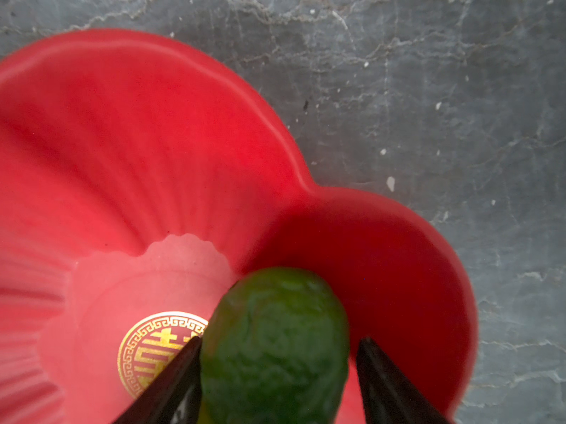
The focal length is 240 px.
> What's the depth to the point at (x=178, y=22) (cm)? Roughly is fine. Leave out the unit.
10
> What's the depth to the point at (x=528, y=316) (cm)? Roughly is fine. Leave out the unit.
13
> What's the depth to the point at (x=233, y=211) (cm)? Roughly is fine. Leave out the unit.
10
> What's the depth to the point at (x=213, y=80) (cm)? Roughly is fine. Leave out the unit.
6
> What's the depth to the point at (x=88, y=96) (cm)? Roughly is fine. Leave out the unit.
6
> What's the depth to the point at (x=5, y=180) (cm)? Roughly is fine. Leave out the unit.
8
